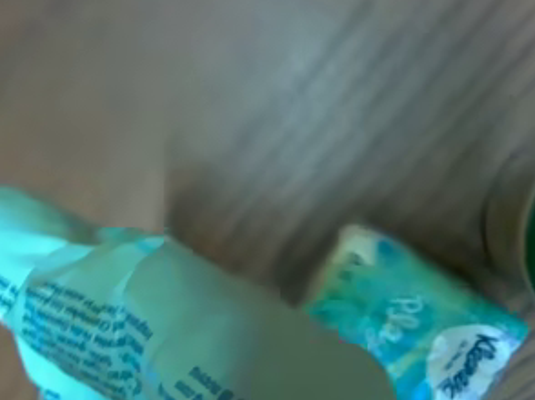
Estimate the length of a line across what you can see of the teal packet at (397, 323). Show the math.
True size ≈ 7.5 cm
Edges: (319, 273), (492, 384)
Apparent size = sqrt((492 - 319)^2 + (384 - 273)^2) = 206 px
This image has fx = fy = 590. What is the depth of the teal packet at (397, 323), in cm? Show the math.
Distance from the camera = focal length * true size / apparent size = 590 * 7.5 / 206 = 21.5 cm
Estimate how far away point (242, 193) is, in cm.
24.4
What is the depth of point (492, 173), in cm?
23.1
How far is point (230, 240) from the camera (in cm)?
24.8
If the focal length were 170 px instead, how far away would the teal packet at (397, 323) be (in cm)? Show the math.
Distance from the camera = focal length * true size / apparent size = 170 * 7.5 / 206 = 6.2 cm
